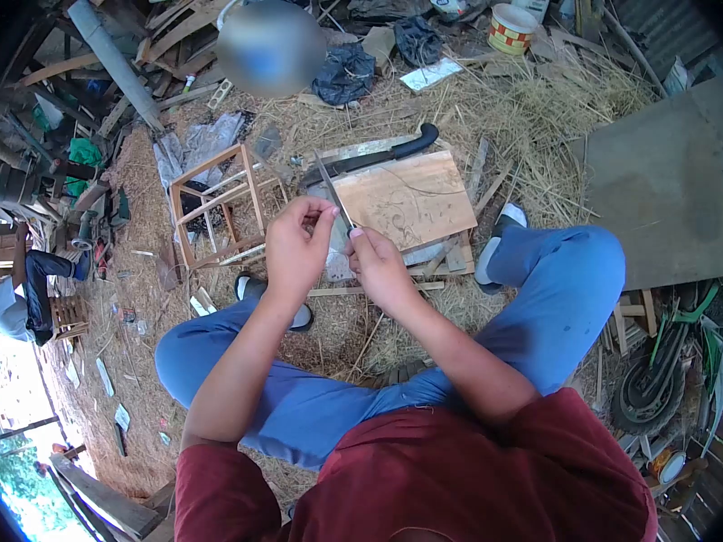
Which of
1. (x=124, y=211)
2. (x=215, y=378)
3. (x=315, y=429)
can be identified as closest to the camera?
(x=215, y=378)

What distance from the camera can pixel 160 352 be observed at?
13.30 inches

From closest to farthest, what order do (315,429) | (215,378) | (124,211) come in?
1. (215,378)
2. (315,429)
3. (124,211)

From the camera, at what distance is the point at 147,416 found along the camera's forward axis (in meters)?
0.927

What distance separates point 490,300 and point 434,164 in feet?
1.465

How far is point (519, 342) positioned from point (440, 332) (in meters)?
0.137

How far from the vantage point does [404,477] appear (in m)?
0.211

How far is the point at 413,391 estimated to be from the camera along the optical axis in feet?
1.490

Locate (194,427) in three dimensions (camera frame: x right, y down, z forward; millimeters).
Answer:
(-222, 205, 273)

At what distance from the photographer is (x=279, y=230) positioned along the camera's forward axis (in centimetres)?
31.1

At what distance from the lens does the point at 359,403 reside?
1.469ft

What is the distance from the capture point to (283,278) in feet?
1.016

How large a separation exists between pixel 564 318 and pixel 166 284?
1.192 m

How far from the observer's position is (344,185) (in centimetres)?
57.8

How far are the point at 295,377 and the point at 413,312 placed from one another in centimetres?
23.8

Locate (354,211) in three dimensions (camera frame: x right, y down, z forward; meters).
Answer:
(-0.016, -0.127, 0.583)

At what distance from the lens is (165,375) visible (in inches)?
13.02

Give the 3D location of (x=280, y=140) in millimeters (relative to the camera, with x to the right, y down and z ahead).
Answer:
(-282, -451, 858)

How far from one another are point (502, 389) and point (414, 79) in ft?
3.079

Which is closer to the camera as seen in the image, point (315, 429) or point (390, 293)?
point (390, 293)

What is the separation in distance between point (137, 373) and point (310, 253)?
51.31 inches

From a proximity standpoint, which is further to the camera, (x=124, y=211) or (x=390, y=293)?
(x=124, y=211)
